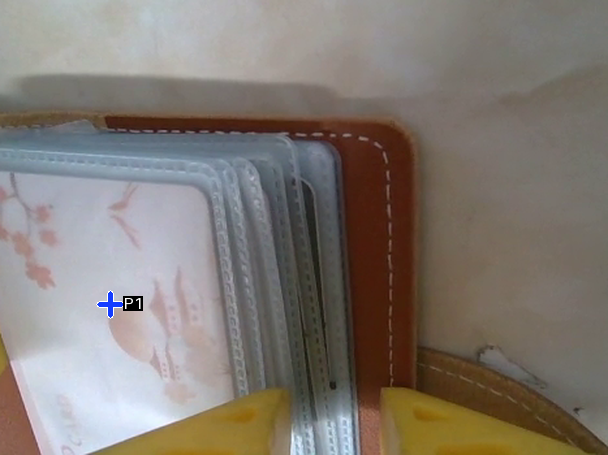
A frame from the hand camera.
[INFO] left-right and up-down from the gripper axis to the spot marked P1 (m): 0.04 to the left / 0.02 up
